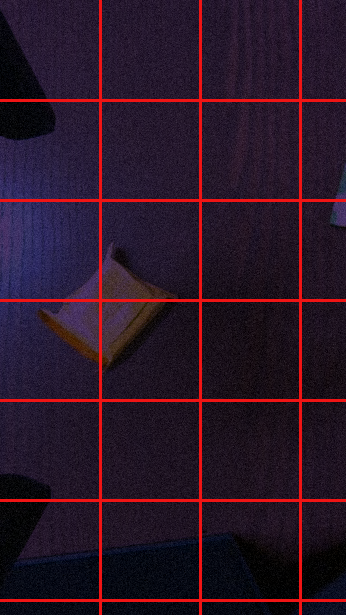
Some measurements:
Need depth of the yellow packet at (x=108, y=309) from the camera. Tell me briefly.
It's roughly 24.0 cm from the lens.
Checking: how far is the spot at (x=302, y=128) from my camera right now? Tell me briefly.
Looks like 28.3 cm.
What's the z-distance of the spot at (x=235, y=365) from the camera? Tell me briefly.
27.8 cm from the camera.
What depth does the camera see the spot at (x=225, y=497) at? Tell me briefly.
Estimated at 27.7 cm.
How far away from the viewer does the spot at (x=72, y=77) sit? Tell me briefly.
Roughly 26.3 cm.
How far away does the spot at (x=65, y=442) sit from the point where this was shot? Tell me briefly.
I'd estimate 26.4 cm.
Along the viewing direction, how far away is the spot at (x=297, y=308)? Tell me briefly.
Depth: 28.3 cm.
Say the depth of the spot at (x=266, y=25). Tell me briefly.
The spot at (x=266, y=25) sits about 27.9 cm away.
